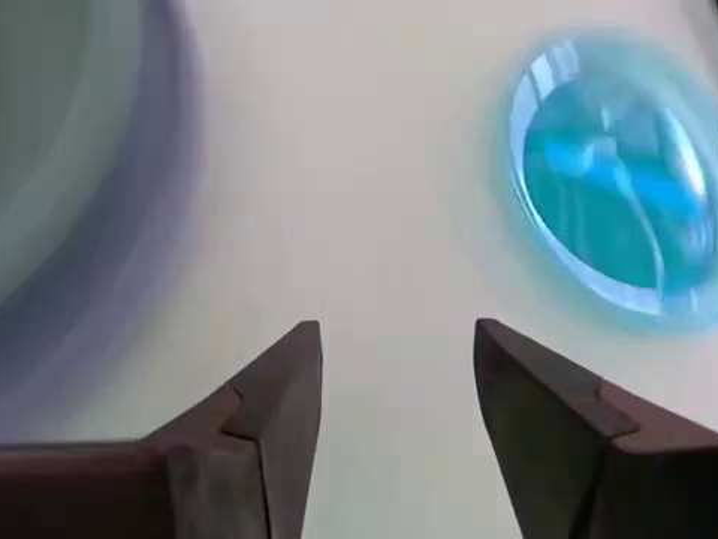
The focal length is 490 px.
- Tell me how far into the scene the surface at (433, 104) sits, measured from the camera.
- 241 mm
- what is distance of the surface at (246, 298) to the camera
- 186 mm
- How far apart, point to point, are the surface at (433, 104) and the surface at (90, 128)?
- 153 mm
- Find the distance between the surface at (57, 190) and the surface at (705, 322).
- 300 mm
